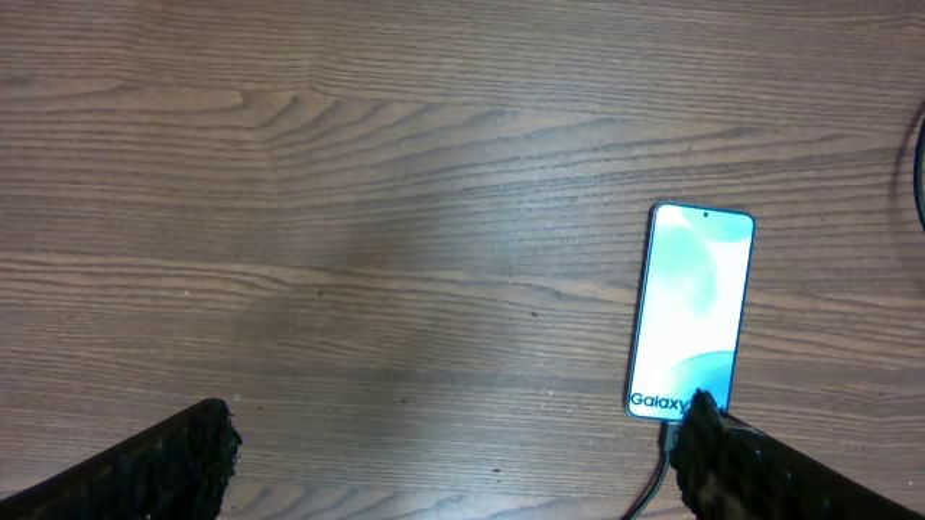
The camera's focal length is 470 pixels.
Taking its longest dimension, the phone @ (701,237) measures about one hundred fifty-seven millimetres.
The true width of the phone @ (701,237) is seventy-five millimetres.
